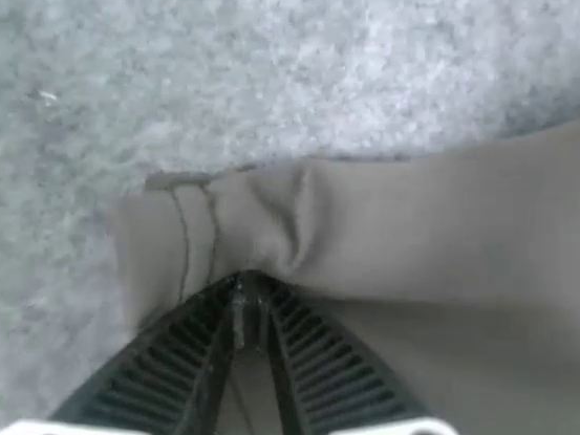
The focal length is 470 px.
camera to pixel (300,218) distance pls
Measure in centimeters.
It's roughly 12.7 cm from the lens.
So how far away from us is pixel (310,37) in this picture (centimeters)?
Its depth is about 12.7 cm.
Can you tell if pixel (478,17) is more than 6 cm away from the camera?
Yes
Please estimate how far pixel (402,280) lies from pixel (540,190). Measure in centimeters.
It's about 4.3 cm.
